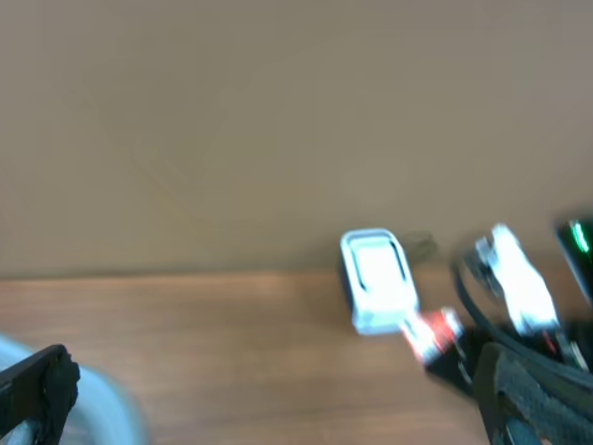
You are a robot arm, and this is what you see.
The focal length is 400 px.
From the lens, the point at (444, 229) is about 66.5 cm away.
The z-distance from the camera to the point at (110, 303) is 59.0 cm.
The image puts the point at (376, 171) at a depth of 56.7 cm.
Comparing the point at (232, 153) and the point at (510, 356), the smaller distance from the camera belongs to the point at (510, 356).
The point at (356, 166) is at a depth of 55.8 cm.
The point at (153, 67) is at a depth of 42.9 cm.
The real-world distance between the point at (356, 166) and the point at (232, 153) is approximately 17.0 cm.
